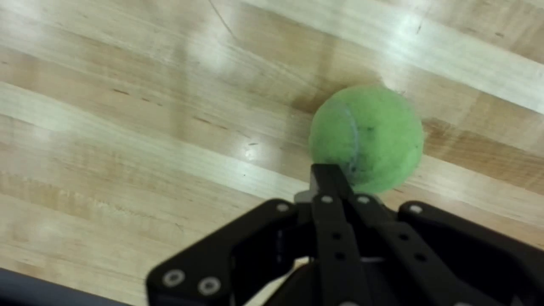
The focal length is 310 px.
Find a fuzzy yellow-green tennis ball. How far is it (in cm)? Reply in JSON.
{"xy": [373, 131], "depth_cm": 15.5}
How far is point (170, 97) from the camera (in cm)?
21.8
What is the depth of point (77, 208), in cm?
26.7
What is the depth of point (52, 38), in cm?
20.6
